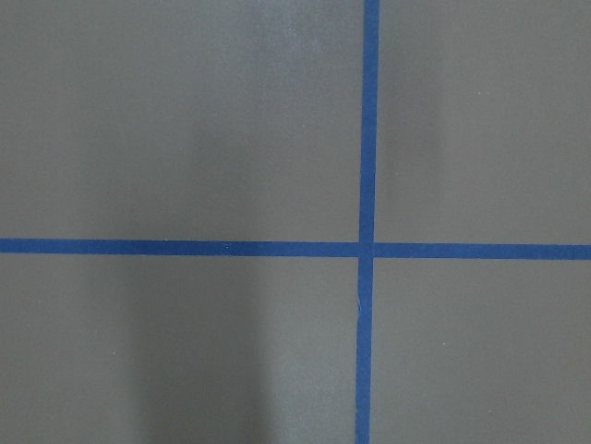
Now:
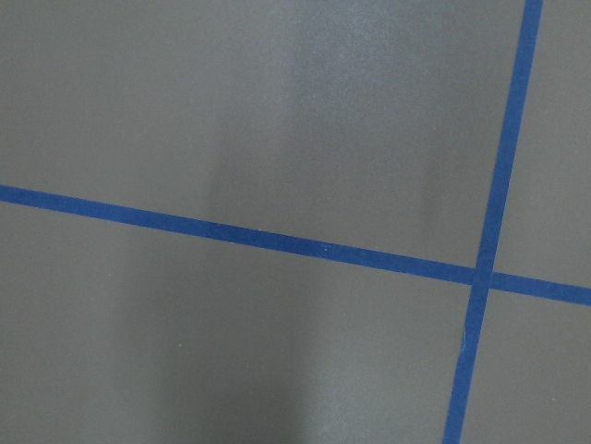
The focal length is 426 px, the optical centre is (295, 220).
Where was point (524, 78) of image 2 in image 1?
[374, 69]
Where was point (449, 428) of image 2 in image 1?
[360, 383]
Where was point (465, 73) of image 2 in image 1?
[322, 73]
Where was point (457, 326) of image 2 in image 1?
[352, 295]
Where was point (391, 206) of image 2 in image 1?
[278, 200]
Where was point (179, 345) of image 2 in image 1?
[113, 353]
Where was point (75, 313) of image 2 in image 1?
[15, 341]
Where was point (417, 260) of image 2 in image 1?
[308, 243]
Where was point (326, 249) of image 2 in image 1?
[228, 247]
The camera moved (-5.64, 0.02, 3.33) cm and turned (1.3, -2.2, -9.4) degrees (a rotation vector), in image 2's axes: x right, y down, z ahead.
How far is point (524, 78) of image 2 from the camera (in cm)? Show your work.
In image 1: (374, 69)
Lens distortion: small
Without the rotation = (374, 69) rotated by (-1.3, 2.2, 9.4) degrees = (413, 95)
Parallax in x = 413 − 524 = -111 px
Pixels from centre = 413 − 295 = 118 px
Depth = (focal length × move right − pixels from centre × move ahead) / parallax = (426 × (-5.64) − 118 × 3.33) / (-111) = (-2402.64 − 392.94) / (-111) = -2795.58 / (-111) = 25.2 cm
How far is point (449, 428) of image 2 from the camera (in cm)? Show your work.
In image 1: (360, 383)
Lens distortion: small
Without the rotation = (360, 383) rotated by (-1.3, 2.2, 9.4) degrees = (349, 405)
Parallax in x = 349 − 449 = -100 px
Pixels from centre = 349 − 295 = 54 px
Depth = (focal length × move right − pixels from centre × move ahead) / parallax = (426 × (-5.64) − 54 × 3.33) / (-100) = (-2402.64 − 179.82) / (-100) = -2582.46 / (-100) = 25.8 cm
